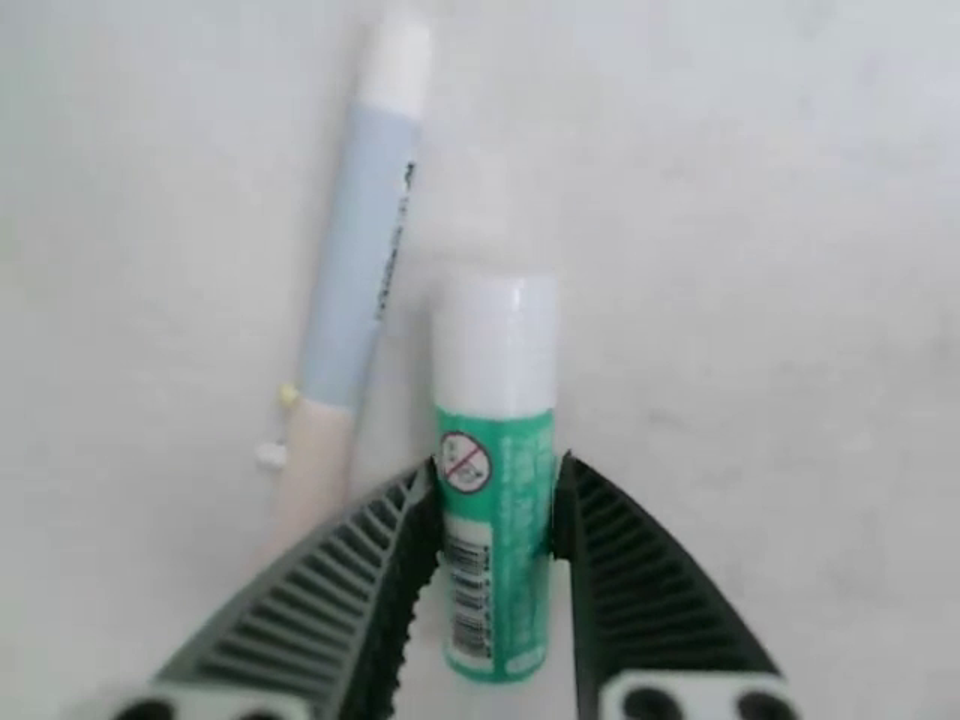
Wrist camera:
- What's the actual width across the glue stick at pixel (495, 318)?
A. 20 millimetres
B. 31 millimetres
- A
